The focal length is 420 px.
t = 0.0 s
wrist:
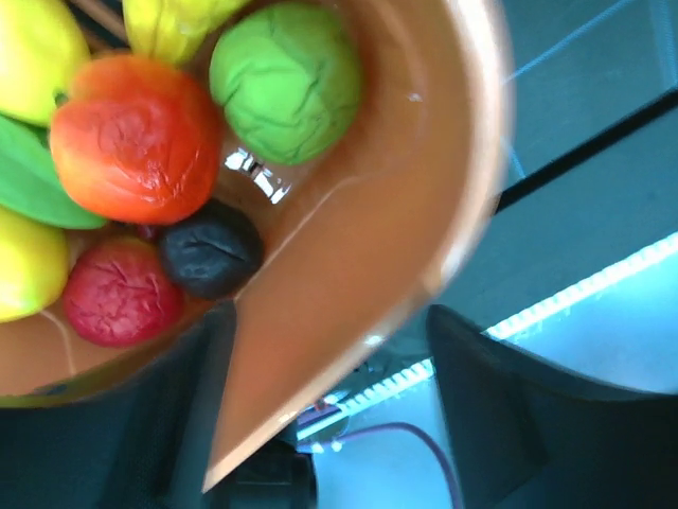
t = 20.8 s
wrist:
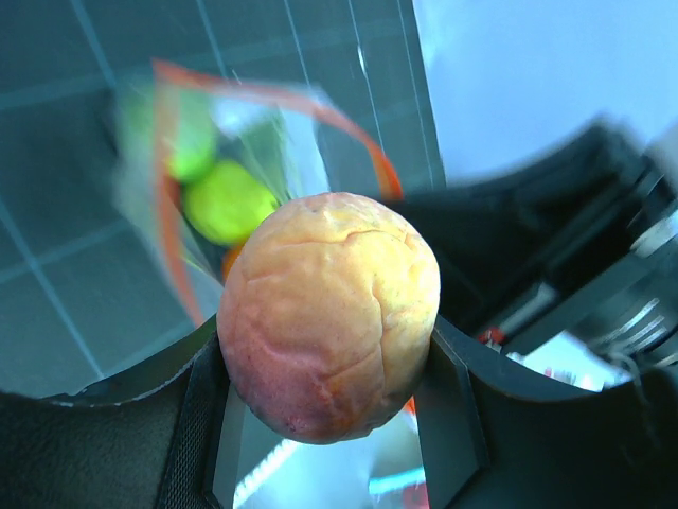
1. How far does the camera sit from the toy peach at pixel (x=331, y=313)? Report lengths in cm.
9.3
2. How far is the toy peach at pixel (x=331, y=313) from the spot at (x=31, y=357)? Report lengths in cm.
31.8
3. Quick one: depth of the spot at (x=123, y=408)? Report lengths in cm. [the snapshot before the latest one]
7.0
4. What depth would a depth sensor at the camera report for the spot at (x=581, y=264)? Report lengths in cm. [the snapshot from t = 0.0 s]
34.6
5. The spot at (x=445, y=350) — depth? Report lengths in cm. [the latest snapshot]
9.4
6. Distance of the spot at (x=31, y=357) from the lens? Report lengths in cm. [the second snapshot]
30.6
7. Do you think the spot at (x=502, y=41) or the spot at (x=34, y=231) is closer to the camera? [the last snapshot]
spot at (x=34, y=231)
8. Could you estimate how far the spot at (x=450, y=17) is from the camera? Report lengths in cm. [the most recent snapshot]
62.9
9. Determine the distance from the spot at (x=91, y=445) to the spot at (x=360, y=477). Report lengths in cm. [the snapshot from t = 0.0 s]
50.6
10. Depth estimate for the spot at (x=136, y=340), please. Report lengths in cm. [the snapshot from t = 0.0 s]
23.6
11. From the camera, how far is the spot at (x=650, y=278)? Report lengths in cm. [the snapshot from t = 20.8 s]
15.4
